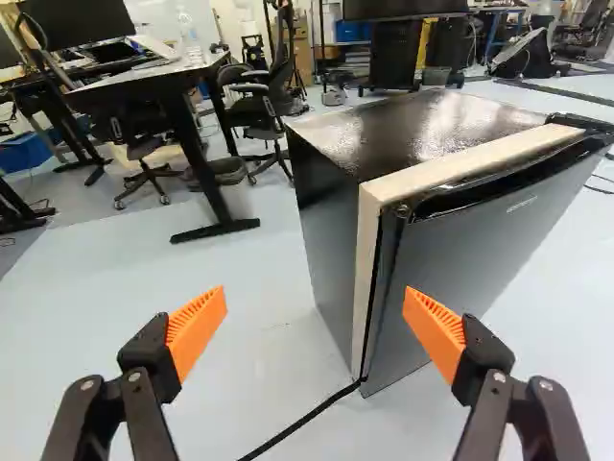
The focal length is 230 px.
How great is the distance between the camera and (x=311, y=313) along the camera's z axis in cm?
101.9

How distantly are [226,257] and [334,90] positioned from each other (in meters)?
3.340

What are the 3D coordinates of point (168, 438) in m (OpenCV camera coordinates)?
(-0.053, 0.071, 0.080)

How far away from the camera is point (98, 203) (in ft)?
6.477

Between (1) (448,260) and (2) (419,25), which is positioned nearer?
(1) (448,260)

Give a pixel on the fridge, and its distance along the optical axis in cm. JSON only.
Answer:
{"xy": [328, 231], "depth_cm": 50.8}

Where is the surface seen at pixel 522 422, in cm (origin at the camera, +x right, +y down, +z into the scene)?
(9.4, 8.3, 10.1)

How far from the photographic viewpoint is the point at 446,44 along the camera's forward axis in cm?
346.8

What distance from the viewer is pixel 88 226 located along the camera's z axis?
1.721 m

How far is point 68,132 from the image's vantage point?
2.489 meters

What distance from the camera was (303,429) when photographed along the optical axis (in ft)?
2.381

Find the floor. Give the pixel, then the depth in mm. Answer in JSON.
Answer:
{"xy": [145, 279], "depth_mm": 1259}

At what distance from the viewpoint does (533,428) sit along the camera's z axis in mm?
94

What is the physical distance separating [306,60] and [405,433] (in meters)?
5.415

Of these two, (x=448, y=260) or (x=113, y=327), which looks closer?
(x=448, y=260)

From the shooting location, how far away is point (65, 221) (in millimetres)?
1811

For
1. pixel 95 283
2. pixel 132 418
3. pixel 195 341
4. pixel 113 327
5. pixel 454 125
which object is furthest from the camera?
pixel 95 283

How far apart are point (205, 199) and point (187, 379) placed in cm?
94.0

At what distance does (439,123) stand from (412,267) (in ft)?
0.997
